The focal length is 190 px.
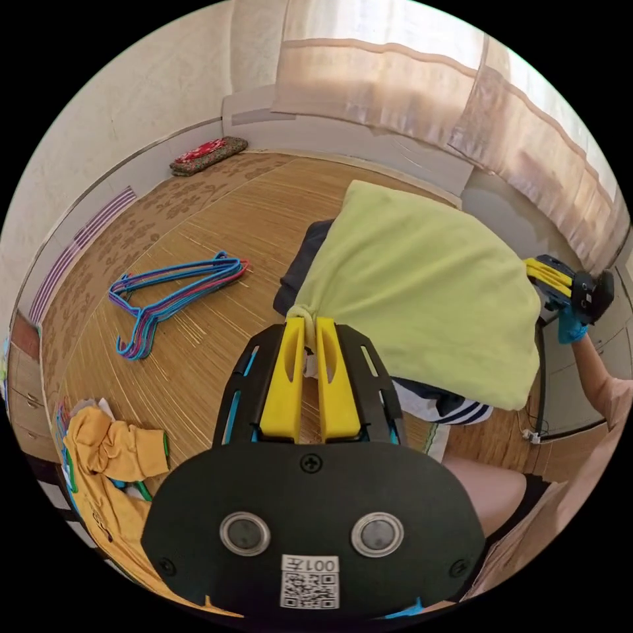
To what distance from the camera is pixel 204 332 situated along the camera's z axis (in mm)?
349

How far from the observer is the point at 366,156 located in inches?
33.90

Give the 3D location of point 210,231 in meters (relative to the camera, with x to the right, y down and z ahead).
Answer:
(-0.374, -0.301, 0.523)

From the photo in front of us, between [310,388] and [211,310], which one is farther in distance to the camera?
[211,310]

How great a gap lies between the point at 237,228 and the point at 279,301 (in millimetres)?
401

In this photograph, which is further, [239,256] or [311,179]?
[311,179]

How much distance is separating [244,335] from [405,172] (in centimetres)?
123.6

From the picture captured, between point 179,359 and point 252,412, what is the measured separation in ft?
1.211

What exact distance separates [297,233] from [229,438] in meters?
0.544

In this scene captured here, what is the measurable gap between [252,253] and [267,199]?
328 millimetres

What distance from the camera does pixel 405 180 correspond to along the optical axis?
773 mm

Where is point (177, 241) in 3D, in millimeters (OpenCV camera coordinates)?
(-505, -282, 507)

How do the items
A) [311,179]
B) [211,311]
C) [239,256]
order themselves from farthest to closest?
1. [311,179]
2. [239,256]
3. [211,311]

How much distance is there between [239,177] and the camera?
75.6 centimetres

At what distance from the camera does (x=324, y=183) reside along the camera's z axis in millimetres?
691

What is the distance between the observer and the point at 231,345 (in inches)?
13.36

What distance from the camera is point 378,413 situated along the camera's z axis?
0.067m

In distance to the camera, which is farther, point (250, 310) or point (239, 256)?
point (239, 256)

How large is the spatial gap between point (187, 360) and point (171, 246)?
454 mm

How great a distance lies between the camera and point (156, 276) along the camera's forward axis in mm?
397

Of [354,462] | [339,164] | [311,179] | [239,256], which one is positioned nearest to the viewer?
[354,462]

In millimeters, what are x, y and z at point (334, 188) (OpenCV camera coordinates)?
(62, -559, 669)

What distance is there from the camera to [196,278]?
412 mm
